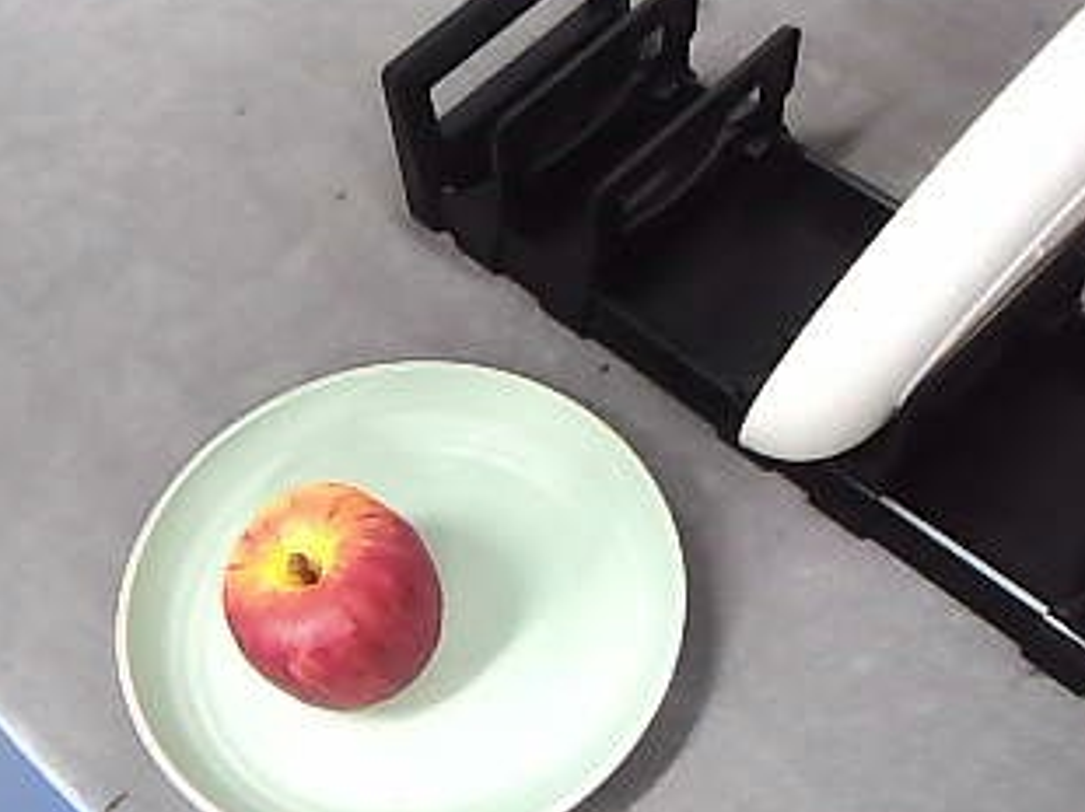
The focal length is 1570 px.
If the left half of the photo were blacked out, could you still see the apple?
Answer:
No
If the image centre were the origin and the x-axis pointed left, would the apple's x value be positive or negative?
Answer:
Positive
